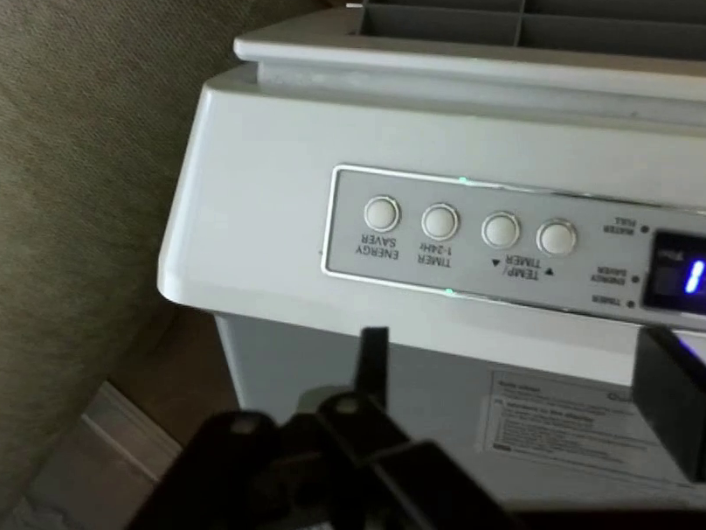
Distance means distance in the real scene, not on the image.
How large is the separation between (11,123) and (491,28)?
351 mm

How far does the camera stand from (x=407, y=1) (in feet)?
1.101

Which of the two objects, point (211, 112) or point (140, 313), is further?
point (140, 313)

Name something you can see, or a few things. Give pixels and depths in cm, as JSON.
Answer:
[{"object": "buttons", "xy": [501, 231], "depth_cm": 26.1}]

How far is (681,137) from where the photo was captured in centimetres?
23.9

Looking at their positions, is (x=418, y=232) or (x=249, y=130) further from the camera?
(x=249, y=130)

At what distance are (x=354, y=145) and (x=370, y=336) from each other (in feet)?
0.461

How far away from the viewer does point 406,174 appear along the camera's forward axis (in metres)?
0.272

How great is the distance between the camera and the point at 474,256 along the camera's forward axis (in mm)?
266

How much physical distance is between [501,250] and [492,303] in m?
0.022

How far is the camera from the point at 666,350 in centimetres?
14.4

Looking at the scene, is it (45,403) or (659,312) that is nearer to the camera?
(659,312)

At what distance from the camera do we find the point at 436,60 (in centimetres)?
27.2

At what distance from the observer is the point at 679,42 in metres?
0.288

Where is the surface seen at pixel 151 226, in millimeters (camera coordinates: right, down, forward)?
(-158, -31, 521)

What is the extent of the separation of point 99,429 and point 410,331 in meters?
1.365

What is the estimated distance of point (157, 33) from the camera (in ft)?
1.422

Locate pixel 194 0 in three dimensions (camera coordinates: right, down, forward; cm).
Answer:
(-10.1, -16.9, 42.3)
